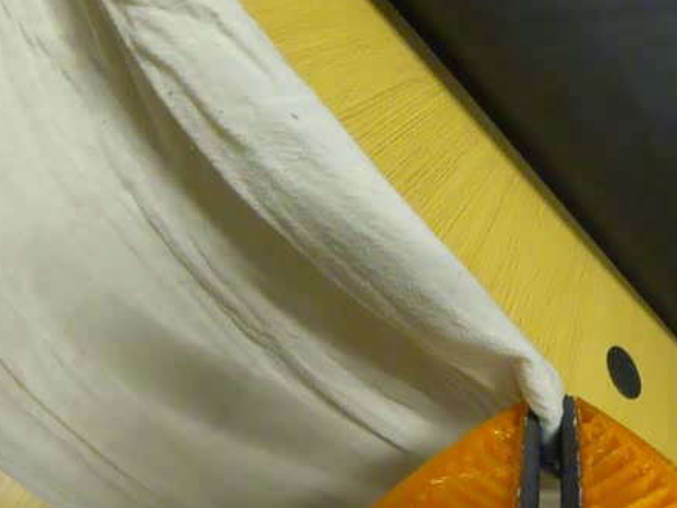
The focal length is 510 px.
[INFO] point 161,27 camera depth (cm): 15
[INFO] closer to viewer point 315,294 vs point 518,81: point 315,294
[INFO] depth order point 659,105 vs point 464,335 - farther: point 659,105
